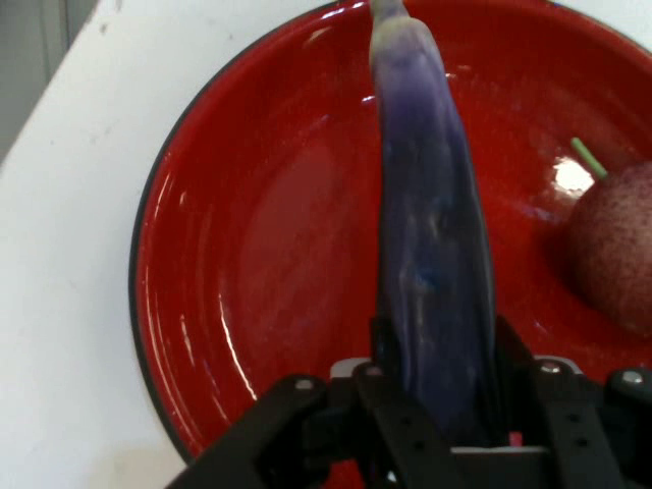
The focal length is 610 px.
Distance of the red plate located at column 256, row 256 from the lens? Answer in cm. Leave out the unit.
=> 26.5
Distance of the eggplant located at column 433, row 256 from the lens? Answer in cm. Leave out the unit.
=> 16.7
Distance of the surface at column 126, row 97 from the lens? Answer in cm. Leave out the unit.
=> 29.8
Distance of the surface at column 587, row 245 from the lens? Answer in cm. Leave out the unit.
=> 22.4
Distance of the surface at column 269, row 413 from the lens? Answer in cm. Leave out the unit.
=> 12.5
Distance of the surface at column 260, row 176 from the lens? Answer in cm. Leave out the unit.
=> 27.4
